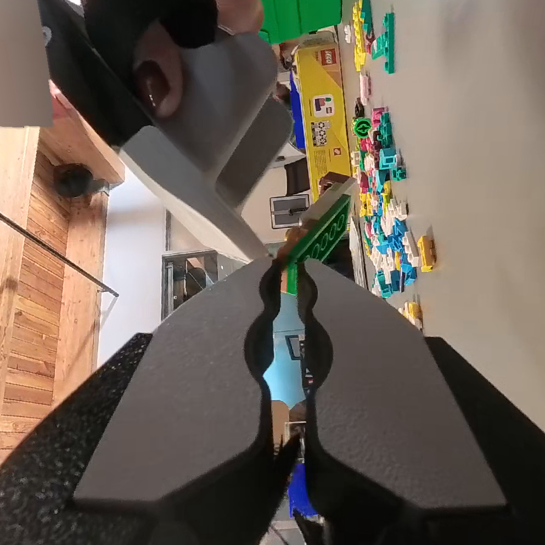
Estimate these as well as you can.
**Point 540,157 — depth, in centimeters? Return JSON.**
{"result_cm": 10.8}

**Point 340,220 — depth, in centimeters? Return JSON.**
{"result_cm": 16.7}

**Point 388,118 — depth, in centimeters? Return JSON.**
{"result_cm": 30.6}

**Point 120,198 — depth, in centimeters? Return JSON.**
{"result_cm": 504.5}

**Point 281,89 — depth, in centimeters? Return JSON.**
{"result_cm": 146.8}

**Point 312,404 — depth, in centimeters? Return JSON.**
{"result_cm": 7.8}

